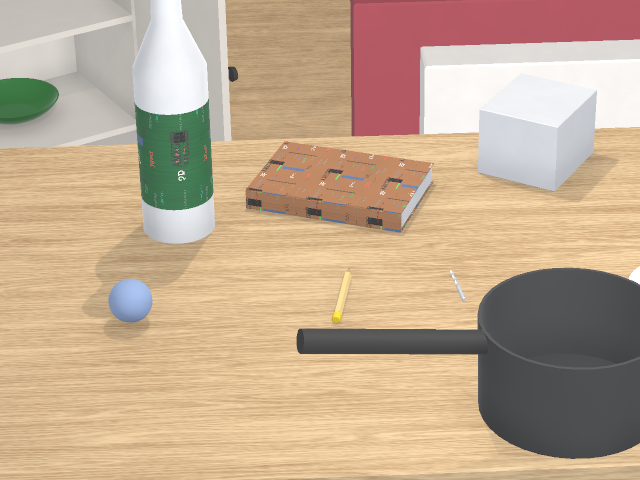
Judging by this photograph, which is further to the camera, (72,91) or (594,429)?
(72,91)

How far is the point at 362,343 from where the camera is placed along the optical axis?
5.489 ft

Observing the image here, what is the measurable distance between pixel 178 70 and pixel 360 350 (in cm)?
42.3

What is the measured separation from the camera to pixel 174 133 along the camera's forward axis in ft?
6.506

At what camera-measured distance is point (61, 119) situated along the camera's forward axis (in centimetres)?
384.5

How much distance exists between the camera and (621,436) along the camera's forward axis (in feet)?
5.595

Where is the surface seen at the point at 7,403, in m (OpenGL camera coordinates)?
(-0.287, -0.150, -1.796)

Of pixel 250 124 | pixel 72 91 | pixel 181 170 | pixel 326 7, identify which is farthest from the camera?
pixel 326 7

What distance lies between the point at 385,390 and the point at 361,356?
61mm

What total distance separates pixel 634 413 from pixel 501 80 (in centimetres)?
179.7

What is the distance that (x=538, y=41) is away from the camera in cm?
368.8

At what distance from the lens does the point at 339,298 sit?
193.0 cm

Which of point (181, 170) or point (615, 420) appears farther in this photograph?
point (181, 170)

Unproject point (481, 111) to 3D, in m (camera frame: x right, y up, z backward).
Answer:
(0.176, 0.140, -2.133)

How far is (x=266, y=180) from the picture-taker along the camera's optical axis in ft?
6.945

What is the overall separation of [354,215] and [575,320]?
0.331 meters

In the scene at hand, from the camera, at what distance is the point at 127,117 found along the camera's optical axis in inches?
151.48
